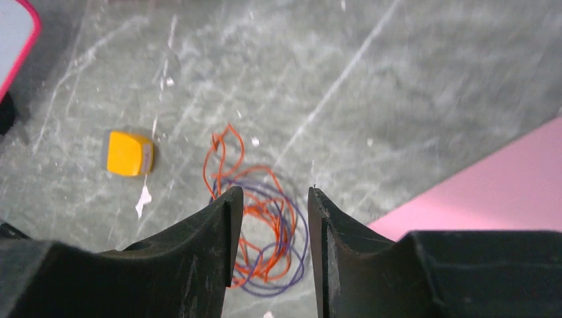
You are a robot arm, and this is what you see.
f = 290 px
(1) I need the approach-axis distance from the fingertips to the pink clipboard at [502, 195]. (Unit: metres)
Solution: 0.022 m.
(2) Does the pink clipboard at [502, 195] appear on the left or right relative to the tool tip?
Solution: Right.
